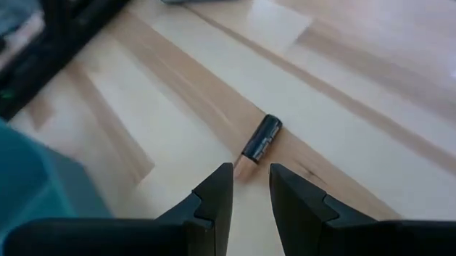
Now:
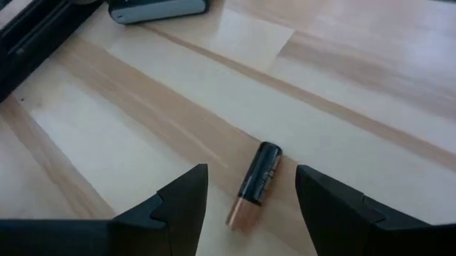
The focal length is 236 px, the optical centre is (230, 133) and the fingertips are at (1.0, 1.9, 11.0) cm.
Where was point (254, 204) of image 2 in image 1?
[253, 162]
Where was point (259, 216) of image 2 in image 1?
[255, 171]
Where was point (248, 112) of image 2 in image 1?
[260, 89]
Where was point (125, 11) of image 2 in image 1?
out of view
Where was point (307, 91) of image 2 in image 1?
[314, 76]
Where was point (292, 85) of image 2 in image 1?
[302, 70]
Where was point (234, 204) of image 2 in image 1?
[238, 159]
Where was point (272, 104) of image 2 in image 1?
[282, 84]
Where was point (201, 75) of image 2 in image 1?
[227, 54]
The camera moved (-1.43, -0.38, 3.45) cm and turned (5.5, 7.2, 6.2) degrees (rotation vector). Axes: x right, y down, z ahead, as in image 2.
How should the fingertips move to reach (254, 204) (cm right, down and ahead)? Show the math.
Match in image 1: (253, 162)
Lens distortion: small
Corrected for the turn = (253, 162) rotated by (-5.5, -7.2, -6.2) degrees = (228, 184)
Parallax in x = 228 - 254 = -26 px
Pixels from centre = 228 - 230 = -2 px
Depth = (focal length · move right - pixels from centre · move ahead) / parallax = (236 · (-1.43) - (-2) · 3.45) / (-26) = (-337.48 - (-6.9)) / (-26) = -330.58 / (-26) = 12.7 cm
Right of the camera = (x - centre x) · depth / focal length = (254 - 230) · 12.7 / 236 = 1.3 cm
Down from the camera = (y - centre y) · depth / focal length = (204 - 133) · 12.7 / 236 = 3.8 cm
From the fingertips = (right, down, depth) - fingertips = (1.3, 3.8, 12.7) - (1.0, 1.9, 11.0) = (0.3, 1.9, 1.7) cm
Is that point where the fingertips would close? no
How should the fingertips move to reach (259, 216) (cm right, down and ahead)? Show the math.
Match in image 1: (255, 171)
Lens distortion: small
Corrected for the turn = (255, 171) rotated by (-5.5, -7.2, -6.2) degrees = (231, 193)
Parallax in x = 231 - 259 = -28 px
Pixels from centre = 231 - 230 = 1 px
Depth = (focal length · move right - pixels from centre · move ahead) / parallax = (236 · (-1.43) - 1 · 3.45) / (-28) = (-337.48 - 3.45) / (-28) = -340.93 / (-28) = 12.2 cm
Right of the camera = (x - centre x) · depth / focal length = (259 - 230) · 12.2 / 236 = 1.5 cm
Down from the camera = (y - centre y) · depth / focal length = (216 - 133) · 12.2 / 236 = 4.3 cm
From the fingertips = (right, down, depth) - fingertips = (1.5, 4.3, 12.2) - (1.0, 1.9, 11.0) = (0.5, 2.4, 1.2) cm
Is that point where the fingertips would close? no
